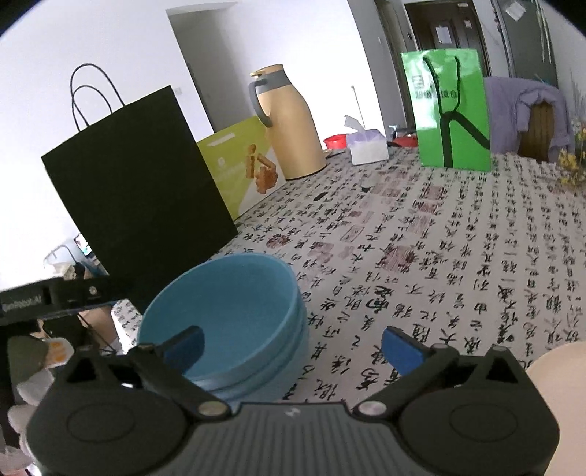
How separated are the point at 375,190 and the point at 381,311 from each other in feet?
1.052

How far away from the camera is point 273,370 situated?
168 mm

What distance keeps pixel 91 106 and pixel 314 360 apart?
2.761 metres

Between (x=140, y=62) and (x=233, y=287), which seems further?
(x=140, y=62)

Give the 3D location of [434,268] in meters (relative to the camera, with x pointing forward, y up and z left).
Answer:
(0.322, -0.005, -0.182)

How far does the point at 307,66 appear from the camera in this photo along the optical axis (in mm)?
2516

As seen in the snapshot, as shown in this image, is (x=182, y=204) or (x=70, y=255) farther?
(x=70, y=255)

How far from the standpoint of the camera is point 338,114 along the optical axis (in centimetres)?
278.3

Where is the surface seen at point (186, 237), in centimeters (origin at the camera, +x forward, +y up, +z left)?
(47.6, 5.0, 19.7)

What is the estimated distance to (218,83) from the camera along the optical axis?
3.360 meters

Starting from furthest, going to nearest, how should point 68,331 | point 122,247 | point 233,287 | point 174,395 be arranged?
1. point 68,331
2. point 122,247
3. point 233,287
4. point 174,395

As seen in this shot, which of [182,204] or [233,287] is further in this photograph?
[182,204]

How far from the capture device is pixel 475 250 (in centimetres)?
31.8

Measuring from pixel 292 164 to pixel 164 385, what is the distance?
69.6 centimetres

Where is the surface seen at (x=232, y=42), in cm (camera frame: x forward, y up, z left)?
(271.4, 301.8, 83.8)

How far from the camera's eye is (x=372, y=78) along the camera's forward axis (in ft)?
7.379

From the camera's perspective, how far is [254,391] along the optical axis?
164mm

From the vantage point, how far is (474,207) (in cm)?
39.0

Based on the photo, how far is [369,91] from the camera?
2.363 metres

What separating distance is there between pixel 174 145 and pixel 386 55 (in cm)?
333.8

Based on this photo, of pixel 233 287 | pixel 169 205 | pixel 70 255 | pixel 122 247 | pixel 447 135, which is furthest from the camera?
pixel 70 255

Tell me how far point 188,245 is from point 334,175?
15.74 inches

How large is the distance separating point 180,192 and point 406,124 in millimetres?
3541
